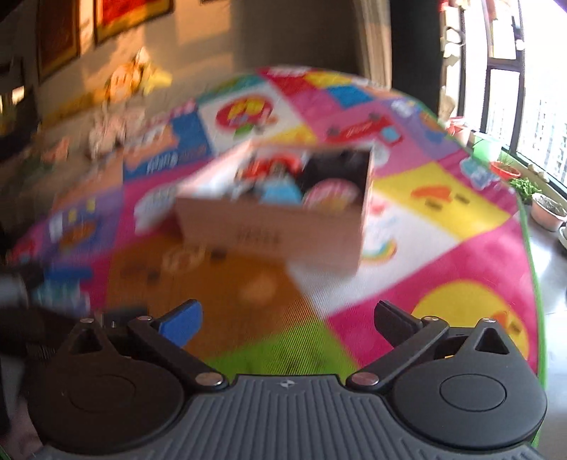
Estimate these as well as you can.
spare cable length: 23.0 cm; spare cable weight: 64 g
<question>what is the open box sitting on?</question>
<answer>it's sitting on a table covered with a colorful patterned cloth.</answer>
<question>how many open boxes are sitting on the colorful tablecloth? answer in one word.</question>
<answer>one</answer>
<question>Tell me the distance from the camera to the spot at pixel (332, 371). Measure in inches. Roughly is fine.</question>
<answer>7 in.</answer>
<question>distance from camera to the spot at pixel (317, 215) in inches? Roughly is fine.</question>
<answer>9 in.</answer>
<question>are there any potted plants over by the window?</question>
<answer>yes, there are</answer>
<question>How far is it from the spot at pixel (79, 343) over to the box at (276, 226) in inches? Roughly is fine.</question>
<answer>8 in.</answer>
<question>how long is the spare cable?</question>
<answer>the spare cable is 23.0 cm long.</answer>
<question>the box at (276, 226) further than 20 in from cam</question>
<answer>No.</answer>
